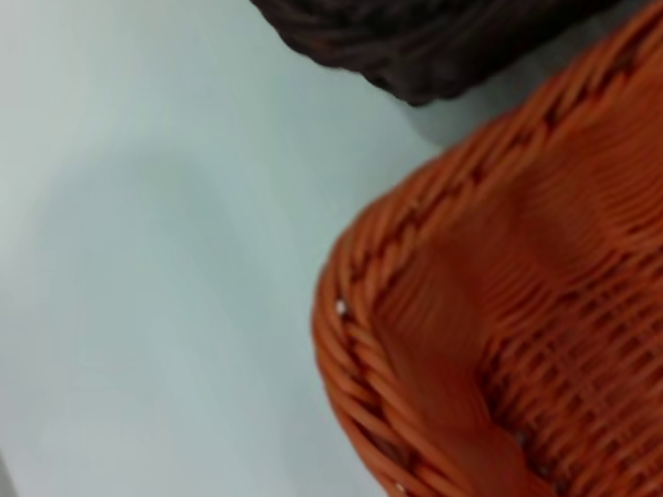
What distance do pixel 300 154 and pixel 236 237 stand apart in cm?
3.7

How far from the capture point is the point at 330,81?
0.295 metres

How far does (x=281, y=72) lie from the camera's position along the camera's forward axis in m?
0.299

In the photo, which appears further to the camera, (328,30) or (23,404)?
(23,404)

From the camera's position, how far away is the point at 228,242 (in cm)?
28.8

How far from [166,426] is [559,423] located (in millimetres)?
127

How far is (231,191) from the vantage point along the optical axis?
0.957 ft

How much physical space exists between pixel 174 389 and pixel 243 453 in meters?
0.032

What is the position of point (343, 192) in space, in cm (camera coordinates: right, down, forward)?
(0.4, -2.0, 28.5)

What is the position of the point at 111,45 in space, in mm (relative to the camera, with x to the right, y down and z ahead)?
(-84, -78, 312)

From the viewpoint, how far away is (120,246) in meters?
0.293

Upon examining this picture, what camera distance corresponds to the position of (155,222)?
293 mm

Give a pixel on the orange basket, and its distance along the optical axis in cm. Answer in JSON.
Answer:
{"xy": [552, 350], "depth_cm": 25.2}

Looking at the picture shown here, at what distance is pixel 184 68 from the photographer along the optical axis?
0.305m

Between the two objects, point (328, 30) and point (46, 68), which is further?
point (46, 68)

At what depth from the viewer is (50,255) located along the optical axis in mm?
296

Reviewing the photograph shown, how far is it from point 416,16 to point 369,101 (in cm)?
9.8
